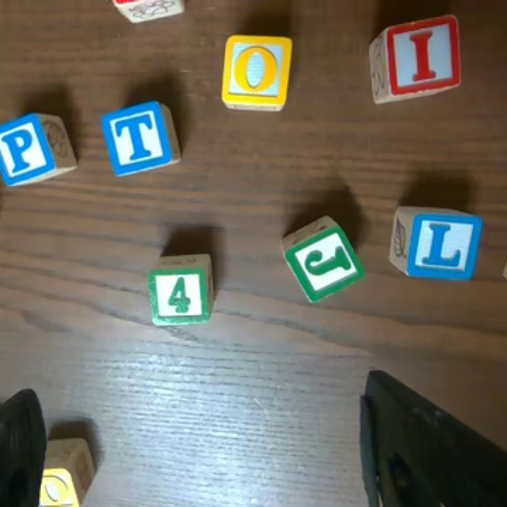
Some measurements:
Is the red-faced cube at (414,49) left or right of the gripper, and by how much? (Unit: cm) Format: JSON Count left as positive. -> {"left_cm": -9.7}
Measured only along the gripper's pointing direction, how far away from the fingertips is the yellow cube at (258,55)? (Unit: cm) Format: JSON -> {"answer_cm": 15.3}
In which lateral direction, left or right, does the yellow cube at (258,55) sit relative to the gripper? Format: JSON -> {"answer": "right"}
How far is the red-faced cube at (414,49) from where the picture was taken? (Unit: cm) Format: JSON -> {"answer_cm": 19.7}
